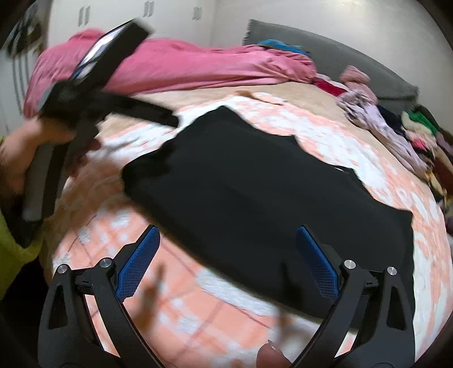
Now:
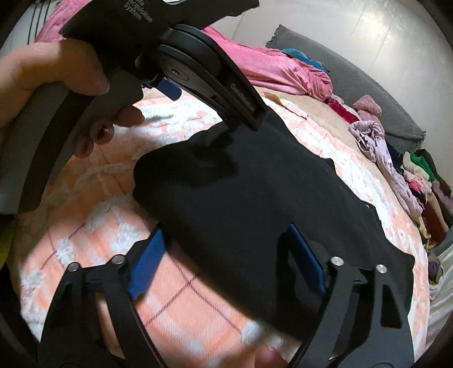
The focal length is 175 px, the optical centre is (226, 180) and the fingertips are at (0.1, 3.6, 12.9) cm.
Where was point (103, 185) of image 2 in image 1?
[105, 190]
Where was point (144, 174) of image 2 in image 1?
[128, 179]
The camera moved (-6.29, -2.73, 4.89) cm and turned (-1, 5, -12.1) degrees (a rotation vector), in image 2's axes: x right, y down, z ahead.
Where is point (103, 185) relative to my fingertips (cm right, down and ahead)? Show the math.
Same point in image 1: (105, 190)
Lens distortion: too large to triangulate
Estimated depth ≈ 11.6 cm
Right of the camera ≈ -9.9 cm
Down from the camera ≈ 0.4 cm
Offset = (right, down, depth) - fingertips = (-9.9, 0.4, 11.6) - (0.1, 3.6, 12.9) = (-10.0, -3.2, -1.3) cm
Is that point where the fingertips would close? no
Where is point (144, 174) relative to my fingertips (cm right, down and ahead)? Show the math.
Same point in image 1: (128, 179)
Lens distortion: too large to triangulate
Estimated depth ≈ 11.7 cm
Right of the camera ≈ -5.9 cm
Down from the camera ≈ -0.5 cm
Offset = (right, down, depth) - fingertips = (-5.9, -0.5, 11.7) - (0.1, 3.6, 12.9) = (-6.0, -4.1, -1.2) cm
Is that point where the fingertips would close? no
